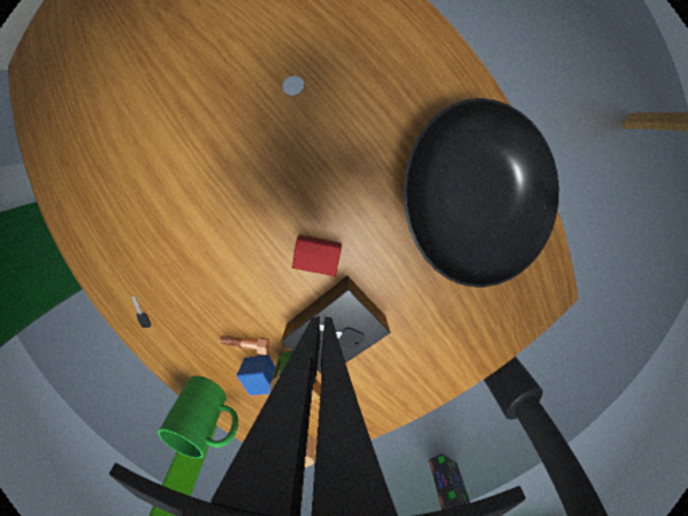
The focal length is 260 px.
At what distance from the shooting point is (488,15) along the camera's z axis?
67.5cm

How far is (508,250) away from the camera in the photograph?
9.81 inches

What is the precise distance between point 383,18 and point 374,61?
0.197 ft

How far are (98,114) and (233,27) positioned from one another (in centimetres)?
22.3

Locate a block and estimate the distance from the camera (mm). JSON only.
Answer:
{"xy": [316, 255], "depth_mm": 246}

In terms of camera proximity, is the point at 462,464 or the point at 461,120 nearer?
the point at 461,120

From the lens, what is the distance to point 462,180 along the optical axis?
24.0 cm

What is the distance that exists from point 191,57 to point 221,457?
262.5 cm

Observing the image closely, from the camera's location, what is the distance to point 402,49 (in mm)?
198

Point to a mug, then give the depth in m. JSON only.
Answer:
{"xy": [196, 418], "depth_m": 0.257}

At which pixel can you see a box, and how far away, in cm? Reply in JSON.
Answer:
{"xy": [343, 316], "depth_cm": 24.9}

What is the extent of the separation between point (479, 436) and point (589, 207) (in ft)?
6.128

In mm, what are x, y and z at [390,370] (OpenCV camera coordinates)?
(62, 151, 320)

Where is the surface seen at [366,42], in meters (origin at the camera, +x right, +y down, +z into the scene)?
(0.022, -0.219, 0.196)

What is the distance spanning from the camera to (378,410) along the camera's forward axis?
0.349 m

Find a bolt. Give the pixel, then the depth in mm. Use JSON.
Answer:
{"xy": [247, 343], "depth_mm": 287}

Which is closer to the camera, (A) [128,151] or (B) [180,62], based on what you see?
(B) [180,62]

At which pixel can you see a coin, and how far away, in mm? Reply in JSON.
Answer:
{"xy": [293, 85], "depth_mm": 209}

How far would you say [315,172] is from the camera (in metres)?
0.240

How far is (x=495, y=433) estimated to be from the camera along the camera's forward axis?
5.142 ft

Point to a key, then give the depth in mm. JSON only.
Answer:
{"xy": [348, 337], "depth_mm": 253}

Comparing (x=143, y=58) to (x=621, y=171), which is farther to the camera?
(x=621, y=171)

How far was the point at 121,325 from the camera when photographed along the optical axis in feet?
0.980
